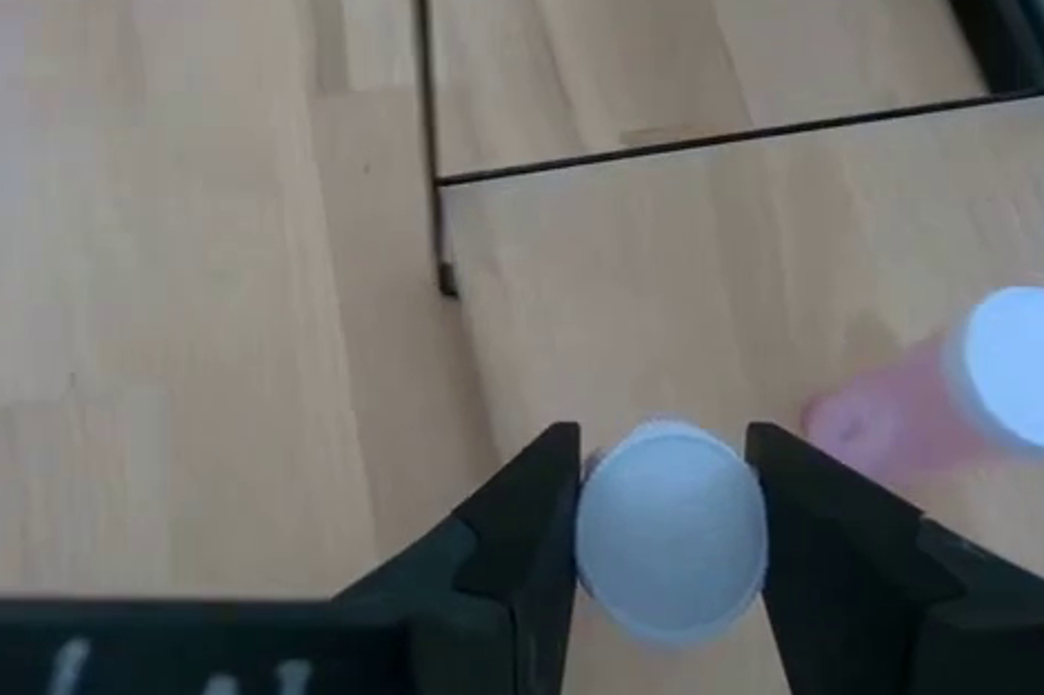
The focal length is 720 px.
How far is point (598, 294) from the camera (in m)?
0.169
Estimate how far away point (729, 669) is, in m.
0.148
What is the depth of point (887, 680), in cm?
6.5
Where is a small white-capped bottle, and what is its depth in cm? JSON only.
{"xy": [665, 531], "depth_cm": 9.1}
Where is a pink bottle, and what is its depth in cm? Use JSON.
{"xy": [1038, 380], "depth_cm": 11.0}
